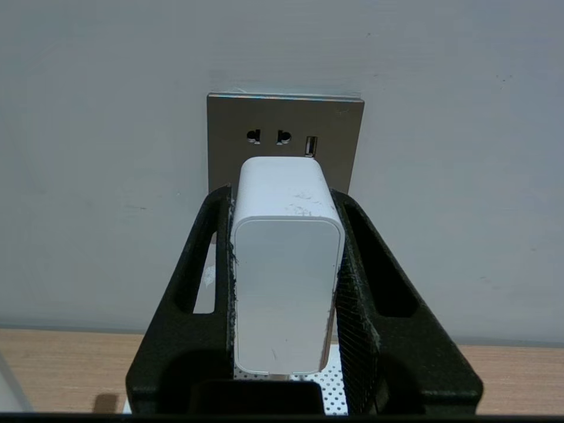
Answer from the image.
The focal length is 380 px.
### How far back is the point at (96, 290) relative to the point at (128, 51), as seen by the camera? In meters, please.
0.061 m

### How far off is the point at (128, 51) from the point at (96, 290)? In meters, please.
0.154 m

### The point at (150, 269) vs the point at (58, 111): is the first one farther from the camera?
Yes

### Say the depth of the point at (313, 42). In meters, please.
0.193 m

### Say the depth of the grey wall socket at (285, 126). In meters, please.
0.203 m

